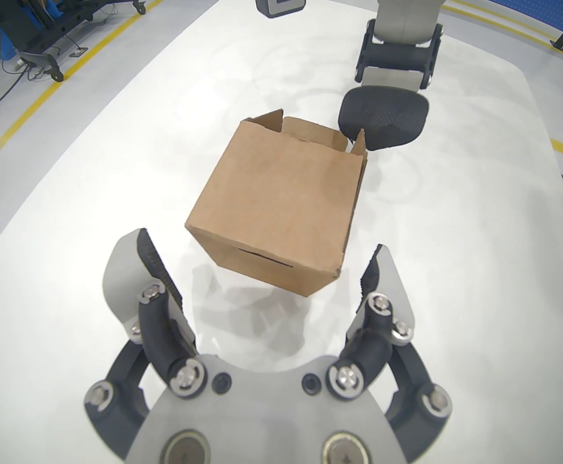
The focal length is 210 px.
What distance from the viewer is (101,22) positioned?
1601 mm

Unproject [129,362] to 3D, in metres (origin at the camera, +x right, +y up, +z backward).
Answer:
(-0.052, -0.047, -0.074)

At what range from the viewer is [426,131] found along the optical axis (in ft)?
0.830

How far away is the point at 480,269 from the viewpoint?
18.7 cm

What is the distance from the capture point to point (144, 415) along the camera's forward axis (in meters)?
0.063

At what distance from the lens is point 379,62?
0.137 metres

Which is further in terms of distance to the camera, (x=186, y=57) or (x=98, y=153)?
(x=186, y=57)

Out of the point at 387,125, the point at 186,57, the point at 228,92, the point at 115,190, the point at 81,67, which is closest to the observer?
the point at 387,125

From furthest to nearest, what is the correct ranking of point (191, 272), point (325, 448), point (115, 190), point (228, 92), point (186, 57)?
point (186, 57)
point (228, 92)
point (115, 190)
point (191, 272)
point (325, 448)

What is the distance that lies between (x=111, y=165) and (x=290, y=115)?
20.8cm

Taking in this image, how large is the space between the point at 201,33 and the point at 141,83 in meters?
0.144

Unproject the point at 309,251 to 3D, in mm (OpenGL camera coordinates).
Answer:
(20, -8, -104)

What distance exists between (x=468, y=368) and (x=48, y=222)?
0.393 metres

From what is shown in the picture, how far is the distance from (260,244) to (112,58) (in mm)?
2058

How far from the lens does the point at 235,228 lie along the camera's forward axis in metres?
0.107

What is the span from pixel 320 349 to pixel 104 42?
2.403 metres

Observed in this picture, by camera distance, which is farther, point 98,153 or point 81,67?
point 81,67

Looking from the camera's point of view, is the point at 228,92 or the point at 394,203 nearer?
the point at 394,203

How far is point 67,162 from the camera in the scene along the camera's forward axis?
0.216 m

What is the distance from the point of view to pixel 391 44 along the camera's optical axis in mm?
133

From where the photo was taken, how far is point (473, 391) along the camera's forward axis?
0.484 feet

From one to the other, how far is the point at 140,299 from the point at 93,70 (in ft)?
6.609

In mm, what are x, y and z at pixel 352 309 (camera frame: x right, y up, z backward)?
(68, -60, -169)
